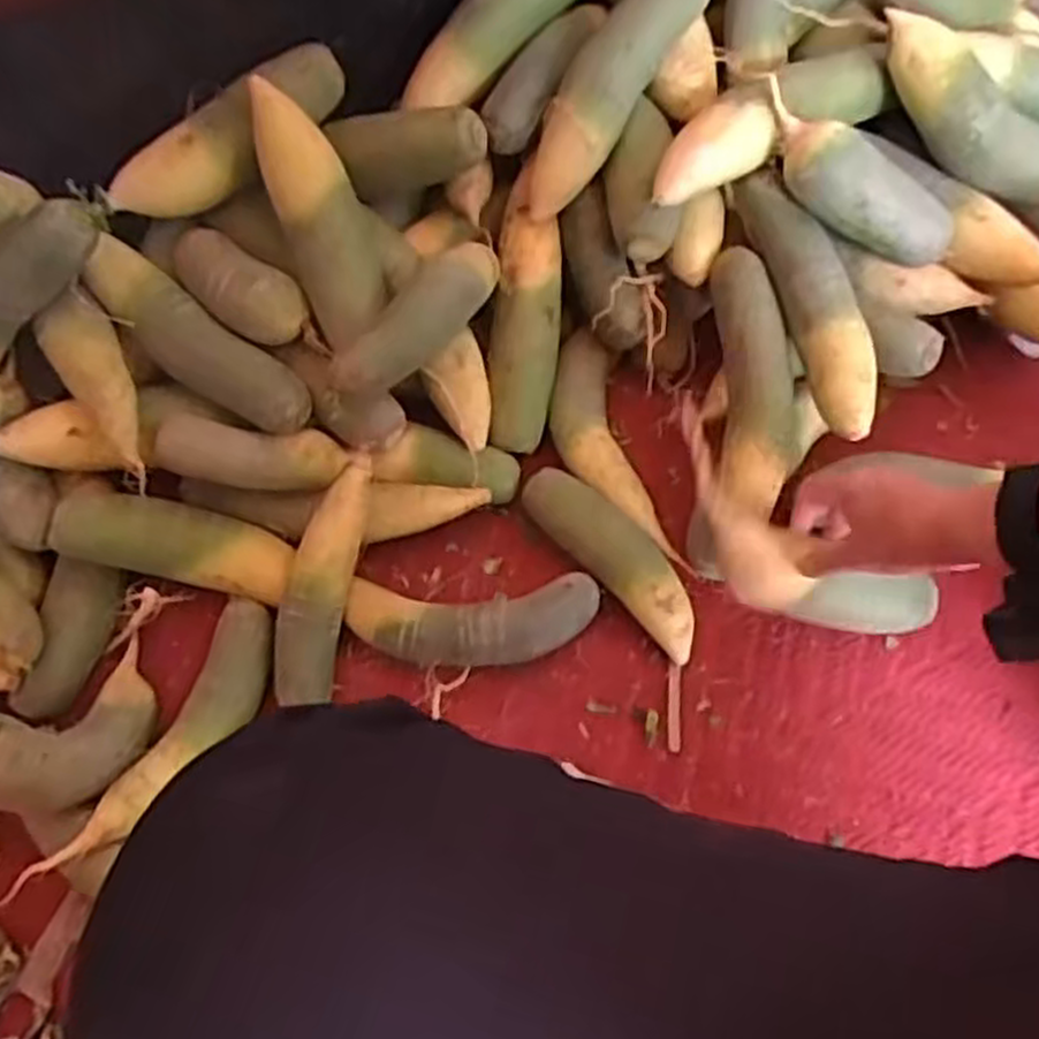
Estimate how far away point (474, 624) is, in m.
0.68
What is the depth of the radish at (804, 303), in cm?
70.4
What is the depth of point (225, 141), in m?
0.68
